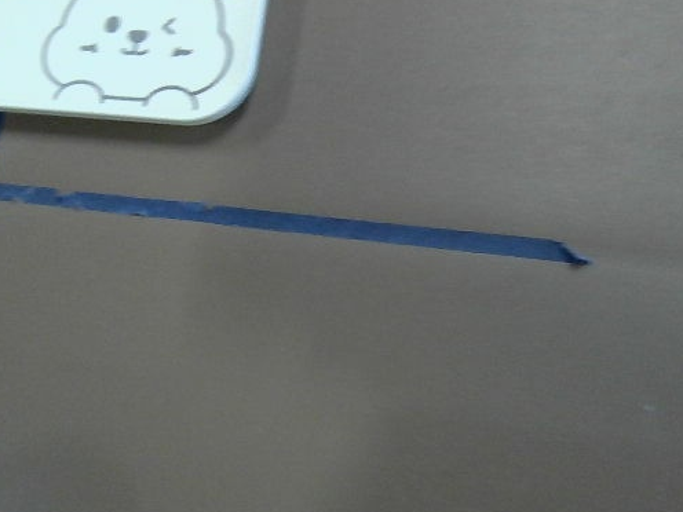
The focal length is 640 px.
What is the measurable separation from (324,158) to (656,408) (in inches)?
7.55

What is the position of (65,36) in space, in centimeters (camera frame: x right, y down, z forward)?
(-15.6, -12.4, 36.0)

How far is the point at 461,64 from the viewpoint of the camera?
0.325 metres

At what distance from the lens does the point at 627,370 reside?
11.12 inches

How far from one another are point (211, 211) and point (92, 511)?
155 millimetres

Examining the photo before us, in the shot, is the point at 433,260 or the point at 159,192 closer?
the point at 433,260

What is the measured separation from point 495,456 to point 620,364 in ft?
0.227

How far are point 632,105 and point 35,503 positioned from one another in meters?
0.346

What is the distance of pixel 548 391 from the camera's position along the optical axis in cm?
28.5

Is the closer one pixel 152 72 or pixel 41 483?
pixel 41 483

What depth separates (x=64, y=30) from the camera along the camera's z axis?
360 millimetres

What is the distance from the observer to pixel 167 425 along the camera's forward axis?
304 millimetres

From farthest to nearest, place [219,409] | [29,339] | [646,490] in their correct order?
1. [29,339]
2. [219,409]
3. [646,490]

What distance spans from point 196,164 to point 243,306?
0.080 meters

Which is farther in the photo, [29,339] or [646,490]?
[29,339]

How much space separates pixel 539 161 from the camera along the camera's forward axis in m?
0.309

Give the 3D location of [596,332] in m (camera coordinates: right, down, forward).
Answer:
(0.115, 0.035, 0.288)

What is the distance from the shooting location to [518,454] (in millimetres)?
281

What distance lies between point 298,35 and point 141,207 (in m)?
0.123

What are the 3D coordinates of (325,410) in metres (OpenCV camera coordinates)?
(-0.007, 0.072, 0.296)

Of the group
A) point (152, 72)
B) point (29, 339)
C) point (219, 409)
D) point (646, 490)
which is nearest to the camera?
point (646, 490)

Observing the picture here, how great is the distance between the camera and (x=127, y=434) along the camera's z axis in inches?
12.03

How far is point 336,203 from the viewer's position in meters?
0.318
